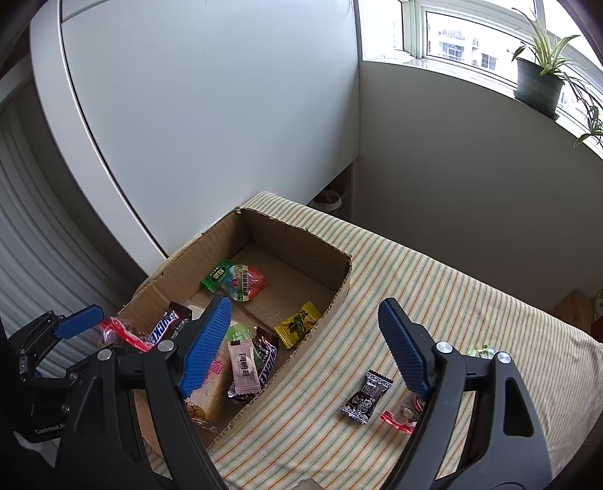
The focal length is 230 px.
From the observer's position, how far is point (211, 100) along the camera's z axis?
26.0 centimetres

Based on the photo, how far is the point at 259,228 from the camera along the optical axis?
29.1 centimetres

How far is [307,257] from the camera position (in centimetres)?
26.2

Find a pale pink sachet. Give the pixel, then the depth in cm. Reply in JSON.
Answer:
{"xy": [244, 368], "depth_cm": 16.8}

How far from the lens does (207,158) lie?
0.989 feet

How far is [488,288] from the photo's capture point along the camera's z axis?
0.737ft

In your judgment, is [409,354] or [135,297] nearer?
[409,354]

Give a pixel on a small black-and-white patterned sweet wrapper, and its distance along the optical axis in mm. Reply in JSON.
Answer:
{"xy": [366, 398], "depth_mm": 169}

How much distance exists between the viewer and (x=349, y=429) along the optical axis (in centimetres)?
15.6

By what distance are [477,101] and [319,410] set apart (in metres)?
0.659

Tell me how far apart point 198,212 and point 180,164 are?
8.2cm

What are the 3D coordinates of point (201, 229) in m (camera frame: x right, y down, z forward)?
(-0.159, -0.013, 0.343)

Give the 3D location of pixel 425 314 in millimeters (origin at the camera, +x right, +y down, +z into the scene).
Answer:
(137, 86, 224)

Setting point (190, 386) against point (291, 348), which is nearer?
point (190, 386)

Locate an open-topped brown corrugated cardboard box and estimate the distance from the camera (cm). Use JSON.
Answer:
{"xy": [341, 290], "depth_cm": 19.4}

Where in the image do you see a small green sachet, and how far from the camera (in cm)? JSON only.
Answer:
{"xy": [216, 278], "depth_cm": 27.5}

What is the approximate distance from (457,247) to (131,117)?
2.881 ft

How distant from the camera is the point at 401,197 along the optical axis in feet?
2.295

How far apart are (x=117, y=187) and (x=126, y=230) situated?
56 millimetres

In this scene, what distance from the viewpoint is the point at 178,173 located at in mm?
271

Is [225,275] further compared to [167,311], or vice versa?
[225,275]

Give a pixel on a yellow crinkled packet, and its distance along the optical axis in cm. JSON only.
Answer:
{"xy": [300, 324], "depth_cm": 22.1}
